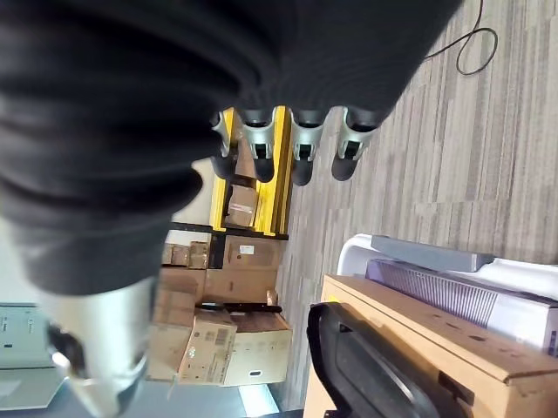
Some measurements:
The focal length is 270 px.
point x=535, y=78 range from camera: 0.671 metres
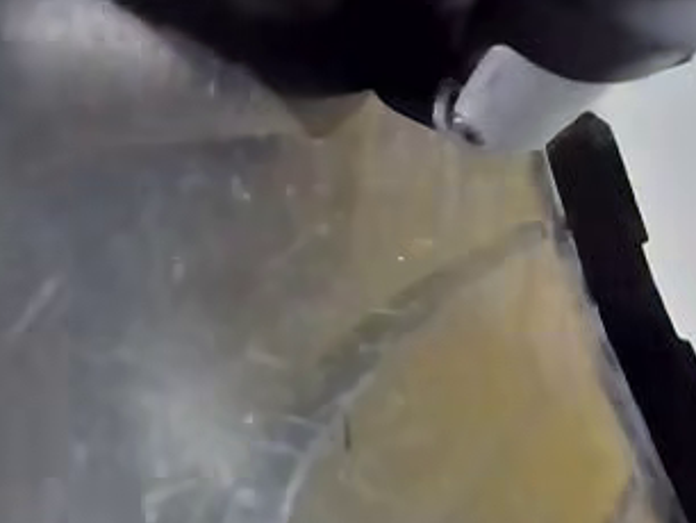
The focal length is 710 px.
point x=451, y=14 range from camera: 0.077 metres
